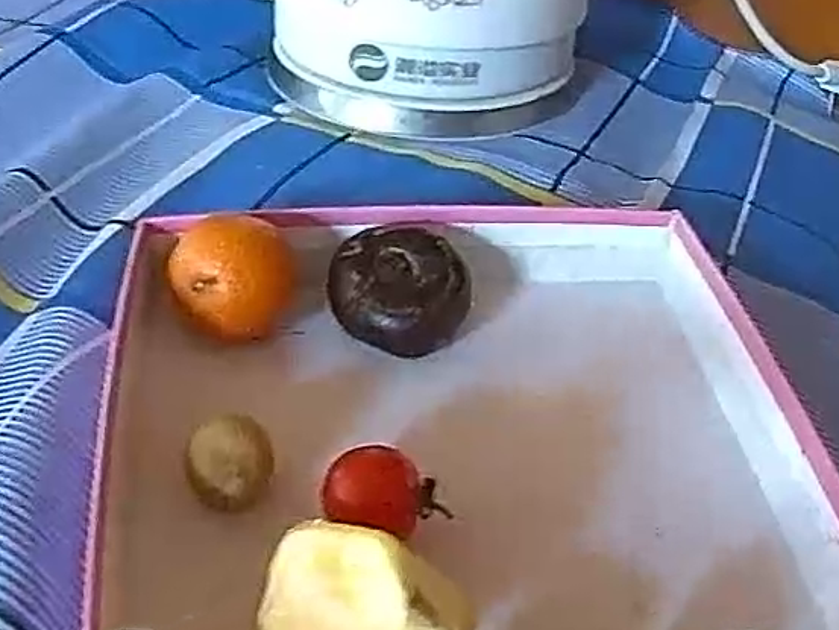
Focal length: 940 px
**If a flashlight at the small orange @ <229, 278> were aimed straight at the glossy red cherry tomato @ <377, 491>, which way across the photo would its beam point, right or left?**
Right

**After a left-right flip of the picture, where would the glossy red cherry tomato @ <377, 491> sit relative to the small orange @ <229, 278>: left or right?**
Left

